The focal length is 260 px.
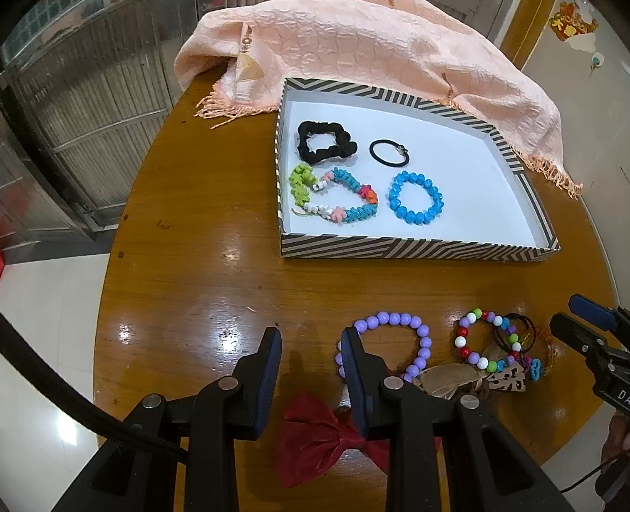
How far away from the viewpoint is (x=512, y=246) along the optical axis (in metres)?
0.184

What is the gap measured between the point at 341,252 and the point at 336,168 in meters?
0.086

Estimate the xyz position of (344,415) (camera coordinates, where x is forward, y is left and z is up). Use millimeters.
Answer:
(144, -20, -104)

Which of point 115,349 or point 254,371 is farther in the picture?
point 115,349

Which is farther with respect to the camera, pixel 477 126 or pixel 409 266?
pixel 477 126

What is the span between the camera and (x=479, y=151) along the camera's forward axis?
0.996ft

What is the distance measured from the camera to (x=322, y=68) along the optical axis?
0.314m

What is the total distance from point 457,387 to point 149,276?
0.246m

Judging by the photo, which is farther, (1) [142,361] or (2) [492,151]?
(2) [492,151]

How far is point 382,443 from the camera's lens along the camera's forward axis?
12.5 centimetres

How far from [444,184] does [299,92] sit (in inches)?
8.01

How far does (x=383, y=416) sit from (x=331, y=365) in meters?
0.103

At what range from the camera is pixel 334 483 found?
0.124m

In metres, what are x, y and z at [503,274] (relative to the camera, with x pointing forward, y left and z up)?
(0.214, -0.197, -0.017)

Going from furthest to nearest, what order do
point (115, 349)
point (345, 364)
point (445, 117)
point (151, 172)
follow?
point (445, 117) → point (151, 172) → point (115, 349) → point (345, 364)

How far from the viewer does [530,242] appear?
242 millimetres

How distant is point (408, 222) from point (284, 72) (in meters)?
0.290

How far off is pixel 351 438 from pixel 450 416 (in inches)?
3.48

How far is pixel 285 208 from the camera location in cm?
20.5

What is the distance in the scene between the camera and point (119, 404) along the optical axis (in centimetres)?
12.8

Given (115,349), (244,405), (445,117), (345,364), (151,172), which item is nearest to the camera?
(244,405)

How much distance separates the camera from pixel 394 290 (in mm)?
193

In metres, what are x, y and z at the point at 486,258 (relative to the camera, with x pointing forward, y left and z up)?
(0.209, -0.168, 0.000)
